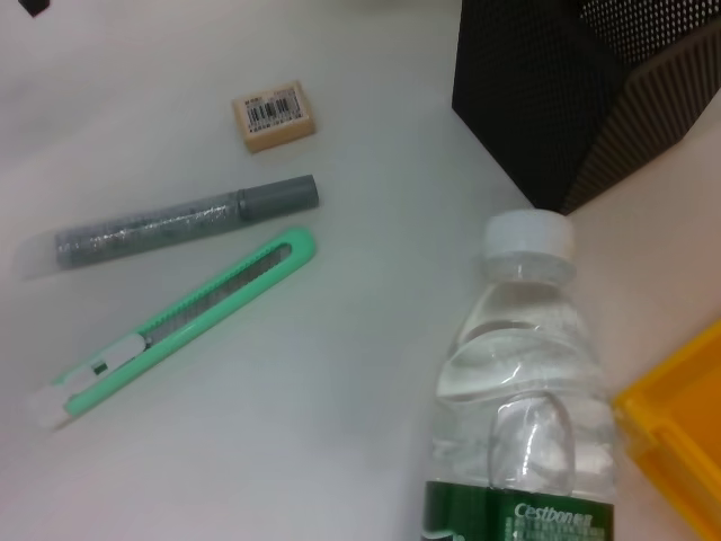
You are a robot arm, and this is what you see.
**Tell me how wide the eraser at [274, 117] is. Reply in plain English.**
Something like 32 mm.

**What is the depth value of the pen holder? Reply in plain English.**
The depth is 214 mm.

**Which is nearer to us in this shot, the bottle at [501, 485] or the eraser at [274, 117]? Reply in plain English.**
The bottle is nearer the lens.

